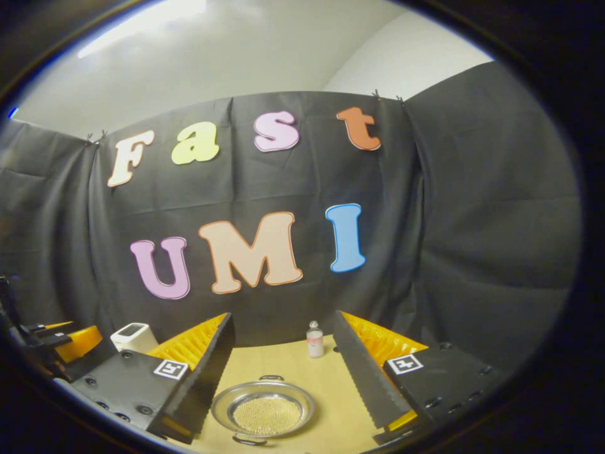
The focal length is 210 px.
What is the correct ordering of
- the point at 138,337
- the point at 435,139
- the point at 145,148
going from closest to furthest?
1. the point at 138,337
2. the point at 145,148
3. the point at 435,139

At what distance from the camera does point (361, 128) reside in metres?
0.852

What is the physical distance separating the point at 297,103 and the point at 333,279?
3.034ft

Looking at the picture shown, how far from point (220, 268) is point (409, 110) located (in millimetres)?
1377

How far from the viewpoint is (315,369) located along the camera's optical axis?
54.4 cm

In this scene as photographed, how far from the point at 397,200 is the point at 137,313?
51.70 inches

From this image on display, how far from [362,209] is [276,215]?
0.360 m

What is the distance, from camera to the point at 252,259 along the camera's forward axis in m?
0.725

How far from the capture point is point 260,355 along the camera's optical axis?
65.3cm

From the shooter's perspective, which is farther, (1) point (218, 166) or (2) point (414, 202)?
(2) point (414, 202)

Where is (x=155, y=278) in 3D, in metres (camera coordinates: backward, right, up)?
(-0.628, -0.581, -0.233)

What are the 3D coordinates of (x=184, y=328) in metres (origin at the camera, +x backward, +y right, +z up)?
(-0.658, -0.497, -0.497)

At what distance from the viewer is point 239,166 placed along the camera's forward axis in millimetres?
730

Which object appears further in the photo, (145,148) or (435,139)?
(435,139)

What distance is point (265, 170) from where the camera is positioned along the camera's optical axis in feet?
2.462

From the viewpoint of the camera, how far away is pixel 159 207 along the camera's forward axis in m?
0.643

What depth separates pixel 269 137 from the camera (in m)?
0.760

